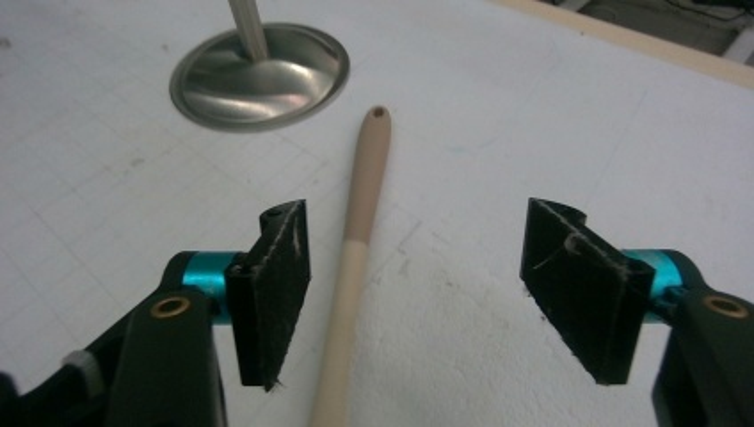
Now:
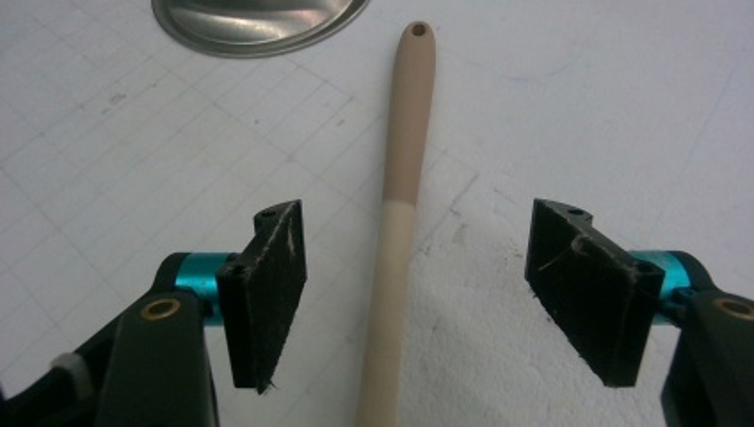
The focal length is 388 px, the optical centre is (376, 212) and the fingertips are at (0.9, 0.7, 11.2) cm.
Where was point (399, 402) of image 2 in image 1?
[350, 398]
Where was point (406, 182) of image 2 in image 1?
[362, 226]
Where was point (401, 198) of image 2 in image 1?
[357, 238]
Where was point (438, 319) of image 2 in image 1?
[384, 333]
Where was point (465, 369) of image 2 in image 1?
[403, 371]
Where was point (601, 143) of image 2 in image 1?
[518, 198]
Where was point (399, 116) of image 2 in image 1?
[359, 177]
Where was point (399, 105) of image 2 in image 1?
[360, 169]
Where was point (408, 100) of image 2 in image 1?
[367, 165]
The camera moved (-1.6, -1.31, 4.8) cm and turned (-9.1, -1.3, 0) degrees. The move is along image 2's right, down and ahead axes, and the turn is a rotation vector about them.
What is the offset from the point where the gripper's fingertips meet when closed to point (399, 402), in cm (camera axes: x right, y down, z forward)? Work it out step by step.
Same point in image 1: (350, 398)
Lens distortion: small
Without the rotation = (350, 398) rotated by (9.1, 1.3, 0) degrees = (360, 327)
Shift in y = 327 - 402 = -75 px
Pixels from centre = 327 - 212 = 115 px
Depth = (focal length * move down - pixels from centre * move ahead) / shift = (388 * (-1.31) - 115 * 4.8) / (-75) = (-508.28 - 552) / (-75) = -1060.28 / (-75) = 14.1 cm
Right of the camera = (x - centre x) * depth / focal length = (399 - 376) * 14.1 / 388 = 0.8 cm
Down from the camera = (y - centre y) * depth / focal length = (402 - 212) * 14.1 / 388 = 6.9 cm
Offset = (right, down, depth) - fingertips = (0.8, 6.9, 14.1) - (0.9, 0.7, 11.2) = (-0.1, 6.2, 2.9) cm
Between the fingers? no
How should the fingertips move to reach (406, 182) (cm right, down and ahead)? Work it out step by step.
Same point in image 1: (362, 226)
Lens distortion: small
Without the rotation = (362, 226) rotated by (9.1, 1.3, 0) degrees = (371, 164)
Shift in x = 371 - 406 = -35 px
Pixels from centre = 371 - 376 = -5 px
Depth = (focal length * move right - pixels from centre * move ahead) / shift = (388 * (-1.6) - (-5) * 4.8) / (-35) = (-620.8 - (-24)) / (-35) = -596.8 / (-35) = 17.1 cm
Right of the camera = (x - centre x) * depth / focal length = (406 - 376) * 17.1 / 388 = 1.3 cm
Down from the camera = (y - centre y) * depth / focal length = (182 - 212) * 17.1 / 388 = -1.3 cm
Offset = (right, down, depth) - fingertips = (1.3, -1.3, 17.1) - (0.9, 0.7, 11.2) = (0.4, -2.0, 5.9) cm
Between the fingers? no
